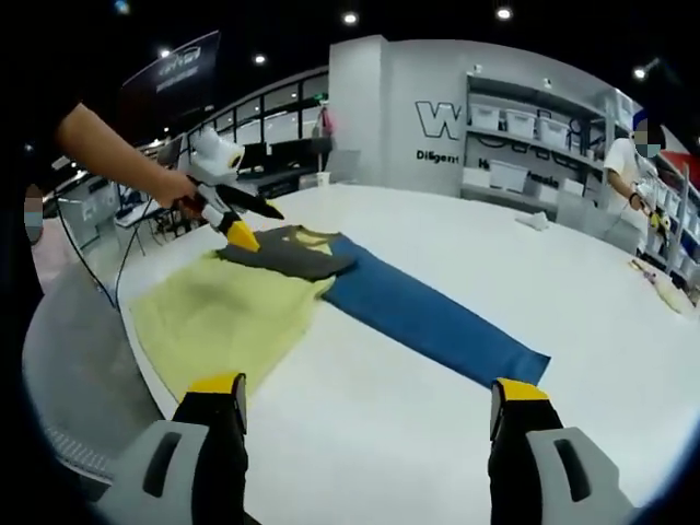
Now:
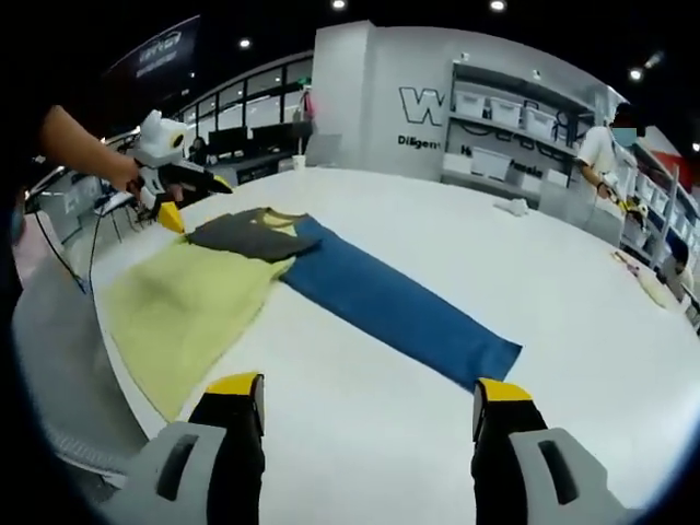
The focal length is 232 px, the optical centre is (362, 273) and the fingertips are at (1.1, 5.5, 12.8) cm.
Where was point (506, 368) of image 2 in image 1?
[536, 378]
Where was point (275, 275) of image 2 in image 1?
[317, 293]
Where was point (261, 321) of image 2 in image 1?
[308, 338]
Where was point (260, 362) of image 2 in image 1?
[301, 376]
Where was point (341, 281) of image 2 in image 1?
[382, 300]
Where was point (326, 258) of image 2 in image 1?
[365, 277]
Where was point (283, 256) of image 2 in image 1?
[325, 275]
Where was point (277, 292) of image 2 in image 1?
[321, 311]
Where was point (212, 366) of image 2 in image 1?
[261, 380]
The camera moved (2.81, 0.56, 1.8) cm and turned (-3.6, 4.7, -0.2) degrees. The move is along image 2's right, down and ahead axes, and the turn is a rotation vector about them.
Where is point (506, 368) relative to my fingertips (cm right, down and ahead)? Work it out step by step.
In image 1: (536, 378)
Lens distortion: too large to triangulate
Depth by eye ≈ 19.4 cm
Right of the camera ≈ 15.0 cm
Down from the camera ≈ 9.9 cm
From the fingertips = (right, down, depth) − fingertips = (15.0, 9.9, 19.4) − (1.1, 5.5, 12.8) = (13.9, 4.4, 6.6) cm
Between the fingers? no
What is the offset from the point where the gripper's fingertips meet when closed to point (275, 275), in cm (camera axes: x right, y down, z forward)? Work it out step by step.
In image 1: (317, 293)
Lens distortion: too large to triangulate
Depth by eye ≈ 30.0 cm
Right of the camera ≈ -11.9 cm
Down from the camera ≈ 0.2 cm
From the fingertips = (right, down, depth) − fingertips = (-11.9, 0.2, 30.0) − (1.1, 5.5, 12.8) = (-13.0, -5.3, 17.2) cm
Between the fingers? no
